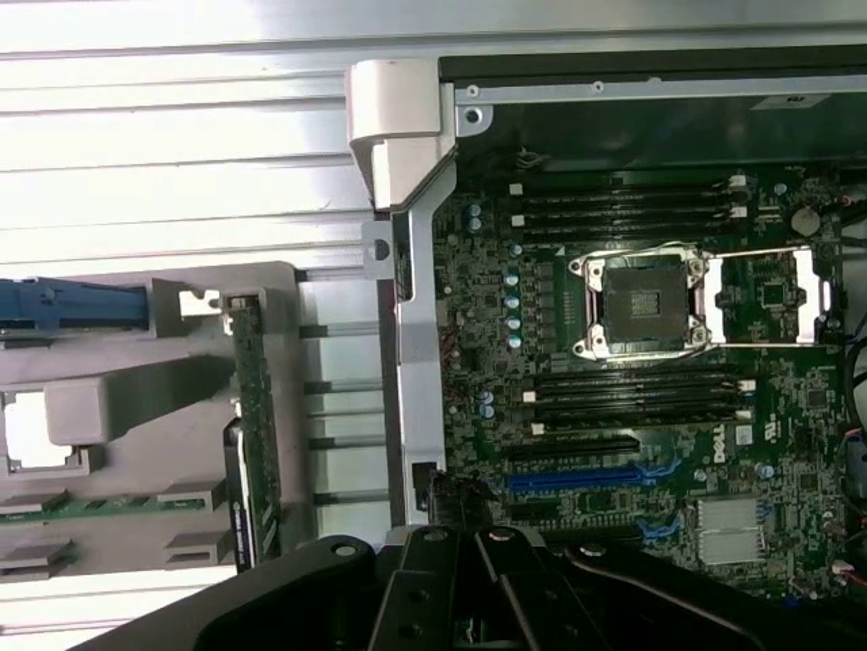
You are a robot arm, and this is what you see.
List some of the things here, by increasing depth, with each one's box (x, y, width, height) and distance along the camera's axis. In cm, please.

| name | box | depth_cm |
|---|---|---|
| blue plastic part | [0, 278, 149, 54] | 23.7 |
| green circuit board | [226, 296, 56, 275] | 30.1 |
| green circuit board | [0, 495, 206, 31] | 35.2 |
| blue plastic part | [635, 517, 46, 24] | 35.8 |
| blue plastic part | [507, 460, 173, 34] | 36.1 |
| green circuit board | [434, 165, 411, 433] | 36.9 |

